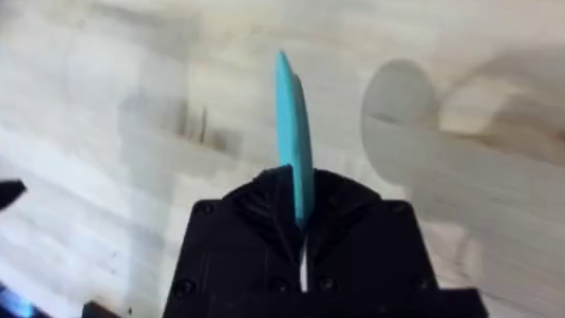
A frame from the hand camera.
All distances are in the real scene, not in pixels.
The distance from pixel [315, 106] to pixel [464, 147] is six inches.
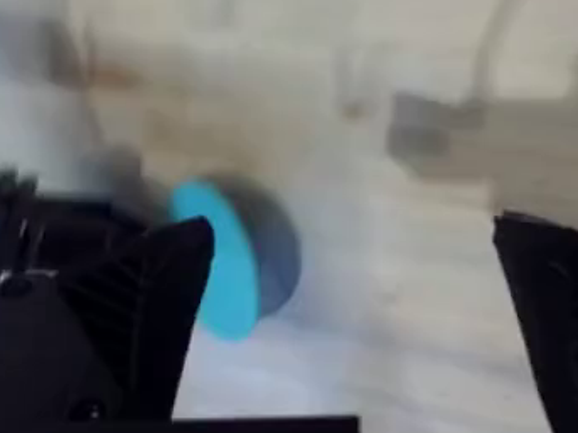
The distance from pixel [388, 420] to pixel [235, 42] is eleven inches.
